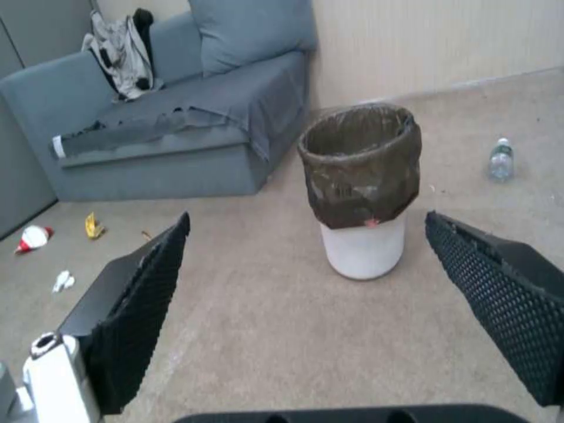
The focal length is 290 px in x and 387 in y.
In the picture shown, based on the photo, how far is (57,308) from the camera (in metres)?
0.927

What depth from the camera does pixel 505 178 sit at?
0.828m

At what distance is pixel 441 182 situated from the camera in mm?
894

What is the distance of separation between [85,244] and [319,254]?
1039 mm

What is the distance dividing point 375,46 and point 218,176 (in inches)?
39.24

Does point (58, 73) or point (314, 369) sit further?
point (58, 73)

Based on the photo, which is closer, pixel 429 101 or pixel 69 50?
pixel 429 101

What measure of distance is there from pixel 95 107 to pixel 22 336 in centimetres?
129.7

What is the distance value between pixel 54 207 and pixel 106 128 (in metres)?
0.728

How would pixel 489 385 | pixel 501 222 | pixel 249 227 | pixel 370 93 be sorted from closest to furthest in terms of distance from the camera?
pixel 489 385
pixel 501 222
pixel 249 227
pixel 370 93

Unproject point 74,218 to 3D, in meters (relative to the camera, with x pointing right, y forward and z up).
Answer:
(-1.079, 1.479, -0.012)

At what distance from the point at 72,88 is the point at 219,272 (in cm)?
154.9

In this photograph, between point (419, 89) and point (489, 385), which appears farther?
point (419, 89)

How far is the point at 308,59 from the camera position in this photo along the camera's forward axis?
65.74 inches

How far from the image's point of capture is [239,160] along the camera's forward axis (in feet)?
3.678

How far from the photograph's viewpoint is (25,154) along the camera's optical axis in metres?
1.611

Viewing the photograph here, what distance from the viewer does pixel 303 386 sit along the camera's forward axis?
53.1 cm

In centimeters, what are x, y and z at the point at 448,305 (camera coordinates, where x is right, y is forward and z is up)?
(33.3, 57.9, -13.6)

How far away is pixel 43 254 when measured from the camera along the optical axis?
125.7 centimetres

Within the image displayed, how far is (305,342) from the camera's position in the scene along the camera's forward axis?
60.1 cm

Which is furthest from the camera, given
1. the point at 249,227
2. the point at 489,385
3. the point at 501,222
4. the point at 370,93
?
the point at 370,93

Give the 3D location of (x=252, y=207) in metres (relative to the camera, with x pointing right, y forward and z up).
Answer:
(-0.112, 1.091, 0.021)

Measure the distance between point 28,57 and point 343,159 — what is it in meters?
2.009
